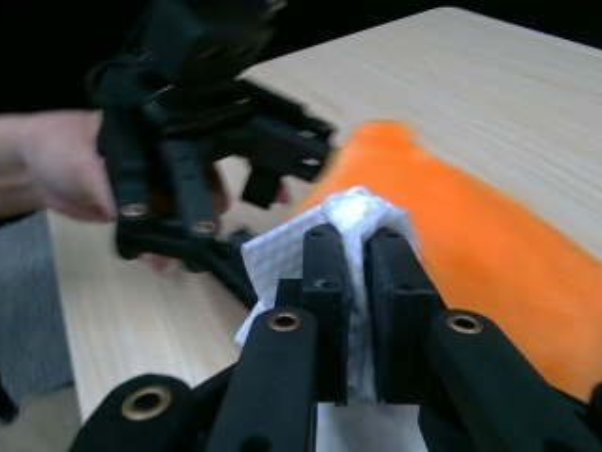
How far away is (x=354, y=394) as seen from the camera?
0.273 feet

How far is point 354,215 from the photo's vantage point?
8.9cm

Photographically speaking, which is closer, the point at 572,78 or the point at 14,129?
the point at 14,129

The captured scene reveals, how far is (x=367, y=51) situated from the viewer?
52.7 cm

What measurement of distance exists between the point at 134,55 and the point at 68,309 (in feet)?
0.598

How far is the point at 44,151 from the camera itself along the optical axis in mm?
201

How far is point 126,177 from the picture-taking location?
15.0cm

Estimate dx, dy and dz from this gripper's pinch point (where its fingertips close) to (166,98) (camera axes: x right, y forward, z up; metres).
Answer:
(-0.065, 0.053, 0.057)

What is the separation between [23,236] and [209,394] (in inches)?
65.05

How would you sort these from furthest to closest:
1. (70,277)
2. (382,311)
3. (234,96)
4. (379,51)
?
1. (379,51)
2. (70,277)
3. (234,96)
4. (382,311)

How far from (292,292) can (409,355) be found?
0.030 meters

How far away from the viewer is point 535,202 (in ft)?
0.970

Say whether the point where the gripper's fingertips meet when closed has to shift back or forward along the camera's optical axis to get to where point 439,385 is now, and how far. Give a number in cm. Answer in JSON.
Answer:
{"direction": "back", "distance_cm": 4.9}

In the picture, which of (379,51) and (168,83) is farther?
(379,51)

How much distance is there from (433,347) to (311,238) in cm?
3.5

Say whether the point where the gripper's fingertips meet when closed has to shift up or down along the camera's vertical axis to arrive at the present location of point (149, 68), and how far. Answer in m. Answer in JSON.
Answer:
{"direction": "up", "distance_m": 0.069}

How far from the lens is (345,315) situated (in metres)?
0.072

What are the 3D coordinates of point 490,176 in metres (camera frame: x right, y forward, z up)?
(0.151, 0.322, 0.040)

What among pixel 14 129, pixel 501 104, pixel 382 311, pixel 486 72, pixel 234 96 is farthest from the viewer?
pixel 486 72

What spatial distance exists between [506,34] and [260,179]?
48.4 centimetres

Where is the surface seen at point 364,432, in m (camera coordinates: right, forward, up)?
(0.013, 0.082, -0.041)

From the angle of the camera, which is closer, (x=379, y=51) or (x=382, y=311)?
(x=382, y=311)

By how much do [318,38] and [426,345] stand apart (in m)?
0.660

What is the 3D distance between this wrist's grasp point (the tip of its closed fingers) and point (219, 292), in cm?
17.3

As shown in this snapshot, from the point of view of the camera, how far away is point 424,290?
0.070m

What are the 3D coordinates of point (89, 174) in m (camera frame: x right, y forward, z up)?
(-0.095, 0.186, 0.023)

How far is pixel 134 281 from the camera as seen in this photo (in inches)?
11.12
